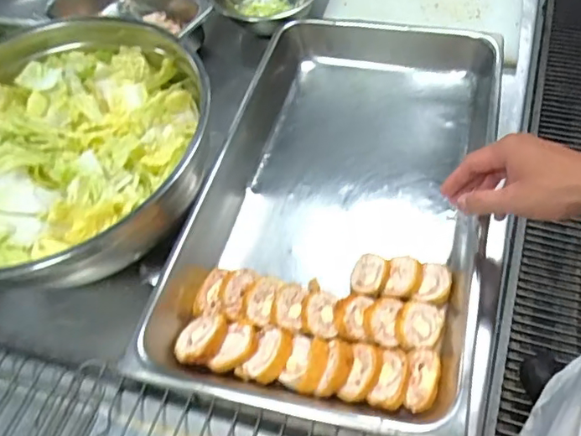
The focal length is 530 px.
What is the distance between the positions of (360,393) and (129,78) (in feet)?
1.512

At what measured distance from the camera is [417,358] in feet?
1.714

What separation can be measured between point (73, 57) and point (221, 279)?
1.206 feet

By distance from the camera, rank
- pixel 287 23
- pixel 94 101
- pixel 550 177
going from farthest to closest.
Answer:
pixel 287 23
pixel 94 101
pixel 550 177

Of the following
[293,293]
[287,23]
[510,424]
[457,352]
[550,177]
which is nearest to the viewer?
[550,177]

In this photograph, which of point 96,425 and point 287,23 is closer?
point 96,425

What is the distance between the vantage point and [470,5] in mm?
801

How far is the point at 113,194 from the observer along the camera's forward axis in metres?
0.603

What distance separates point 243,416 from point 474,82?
1.694 feet

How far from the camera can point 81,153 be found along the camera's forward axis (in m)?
0.623

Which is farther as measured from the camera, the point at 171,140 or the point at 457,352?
the point at 171,140

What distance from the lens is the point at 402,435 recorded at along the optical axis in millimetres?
451

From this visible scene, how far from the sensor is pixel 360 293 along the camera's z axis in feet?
1.841

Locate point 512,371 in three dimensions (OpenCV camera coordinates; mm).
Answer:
(585, 405, 1350)

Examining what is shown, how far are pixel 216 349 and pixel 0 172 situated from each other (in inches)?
12.64

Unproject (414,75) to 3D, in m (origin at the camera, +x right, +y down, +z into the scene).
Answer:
(0.180, -0.207, 0.733)

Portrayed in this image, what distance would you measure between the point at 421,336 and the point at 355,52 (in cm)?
43.0

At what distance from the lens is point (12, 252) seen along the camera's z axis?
56.9cm

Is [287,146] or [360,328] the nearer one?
[360,328]

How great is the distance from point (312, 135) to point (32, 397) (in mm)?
426

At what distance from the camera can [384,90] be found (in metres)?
0.736

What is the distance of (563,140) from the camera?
1.811 meters

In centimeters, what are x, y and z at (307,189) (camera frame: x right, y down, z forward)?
(2.3, -3.7, 67.7)
